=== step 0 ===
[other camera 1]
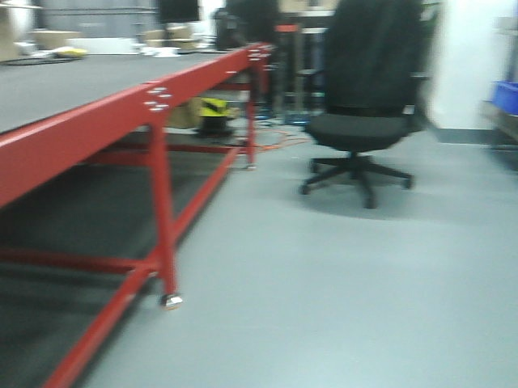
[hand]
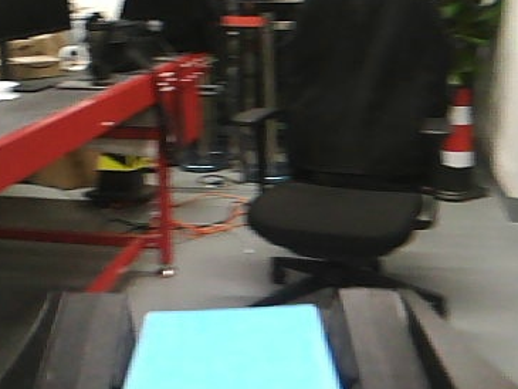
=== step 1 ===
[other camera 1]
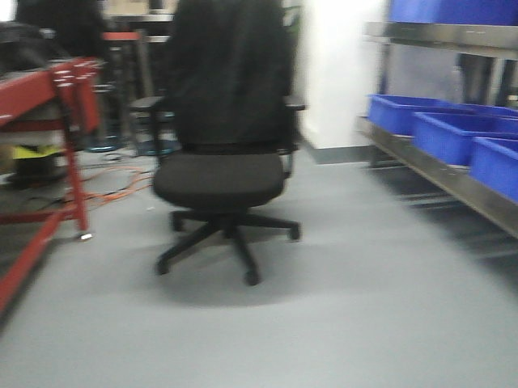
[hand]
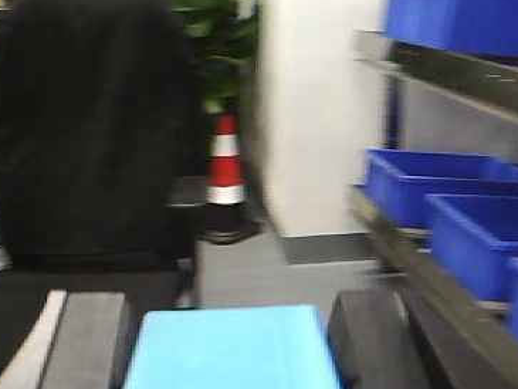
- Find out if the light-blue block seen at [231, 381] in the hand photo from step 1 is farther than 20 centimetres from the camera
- No
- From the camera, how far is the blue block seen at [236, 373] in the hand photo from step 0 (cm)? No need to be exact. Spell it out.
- Nine centimetres
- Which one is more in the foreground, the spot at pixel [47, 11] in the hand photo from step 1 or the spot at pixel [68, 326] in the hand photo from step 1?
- The spot at pixel [68, 326] in the hand photo from step 1
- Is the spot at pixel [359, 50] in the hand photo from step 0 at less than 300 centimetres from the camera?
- Yes
